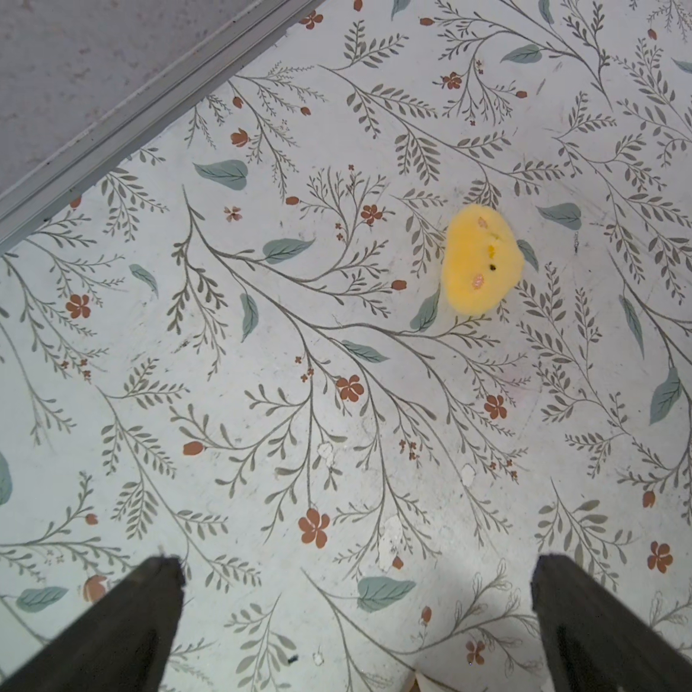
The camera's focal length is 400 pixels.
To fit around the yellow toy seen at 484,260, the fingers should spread 47 millimeters.
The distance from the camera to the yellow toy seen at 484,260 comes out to 227 millimeters.
